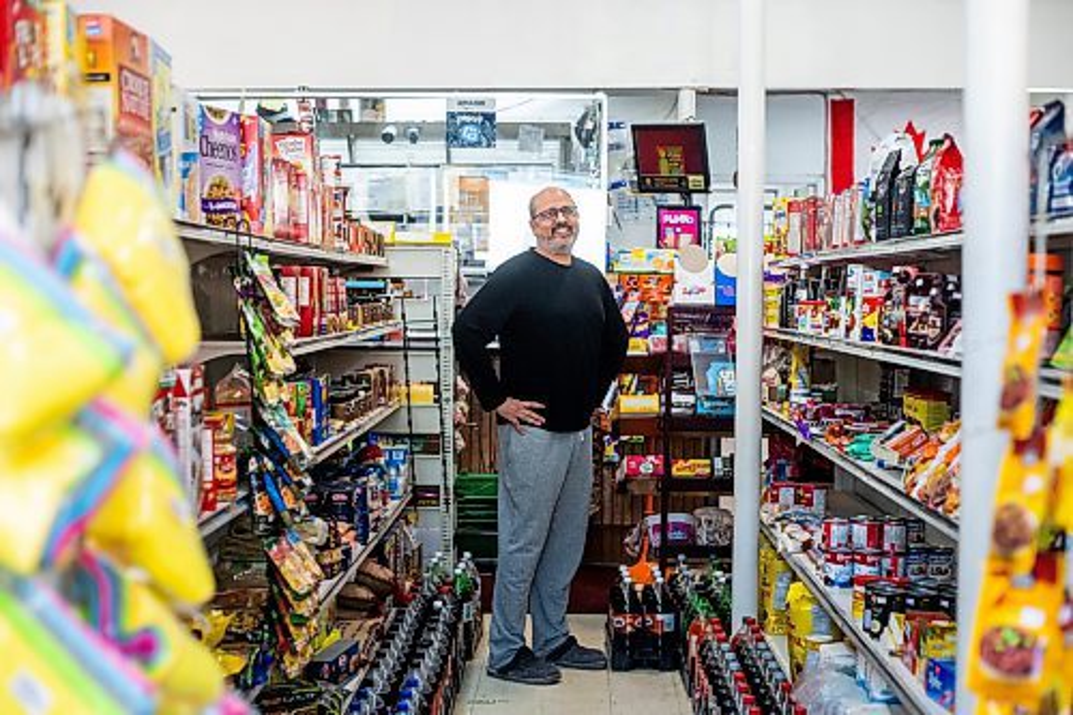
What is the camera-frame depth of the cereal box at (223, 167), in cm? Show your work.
Edges: (220, 108), (220, 226)
Physical size parallel to the image plane ≈ 28.9 cm
Size in pixels = 226 − 108 = 118 px
Focal length ≈ 1220 px
Distance from the camera = focal length × physical size ÷ size in pixels = 1220 × 28.9 ÷ 118 = 298.8 cm
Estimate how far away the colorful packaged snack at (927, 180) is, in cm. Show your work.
Edges: (931, 139), (919, 233)
Physical size parallel to the image plane ≈ 25.7 cm
Size in pixels = √((931 − 919)² + (233 − 139)²) = 95 px
Distance from the camera = focal length × physical size ÷ size in pixels = 1220 × 25.7 ÷ 95 = 330.0 cm
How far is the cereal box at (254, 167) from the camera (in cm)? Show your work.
Edges: (256, 115), (257, 234)
Physical size parallel to the image plane ≈ 32.8 cm
Size in pixels = √((257 − 256)² + (234 − 115)²) = 119 px
Distance from the camera = focal length × physical size ÷ size in pixels = 1220 × 32.8 ÷ 119 = 336.3 cm
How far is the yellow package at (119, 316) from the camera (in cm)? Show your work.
Edges: (64, 235), (151, 411)
Physical size parallel to the image plane ≈ 16.2 cm
Size in pixels = √((151 − 64)² + (411 − 235)²) = 196 px
Distance from the camera = focal length × physical size ÷ size in pixels = 1220 × 16.2 ÷ 196 = 100.8 cm
